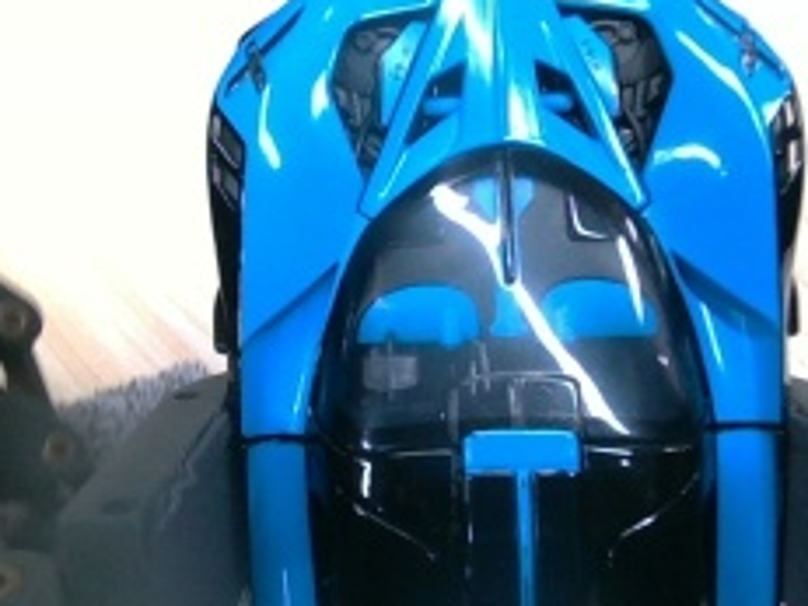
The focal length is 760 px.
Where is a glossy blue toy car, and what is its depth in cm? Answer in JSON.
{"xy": [505, 124], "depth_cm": 7.5}
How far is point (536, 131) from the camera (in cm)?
7.5
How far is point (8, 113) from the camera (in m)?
0.243
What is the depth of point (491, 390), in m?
0.070
